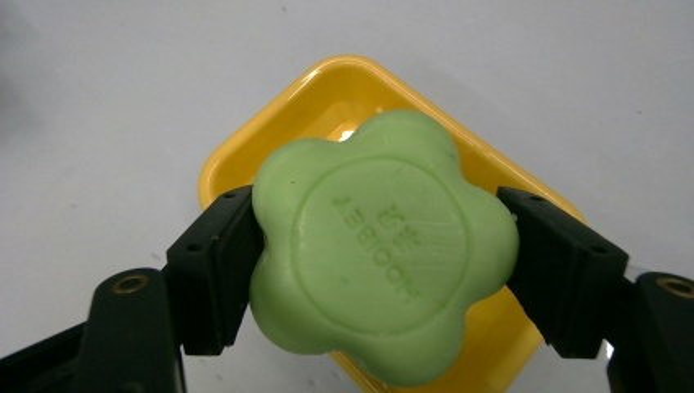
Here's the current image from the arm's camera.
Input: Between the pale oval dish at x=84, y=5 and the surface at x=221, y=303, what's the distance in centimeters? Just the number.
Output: no pale oval dish in view
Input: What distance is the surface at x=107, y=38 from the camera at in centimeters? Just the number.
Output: 21
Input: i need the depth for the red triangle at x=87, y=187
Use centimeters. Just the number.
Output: not in this picture
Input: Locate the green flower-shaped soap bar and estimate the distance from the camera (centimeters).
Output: x=380, y=249, 7 centimetres
